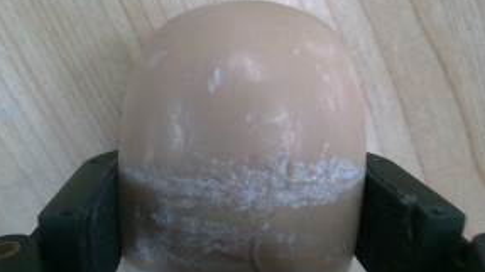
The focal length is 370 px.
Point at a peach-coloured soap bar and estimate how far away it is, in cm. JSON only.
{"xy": [240, 183], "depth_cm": 6.9}
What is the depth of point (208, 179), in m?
0.069
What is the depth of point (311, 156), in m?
0.070
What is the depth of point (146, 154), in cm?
7.3
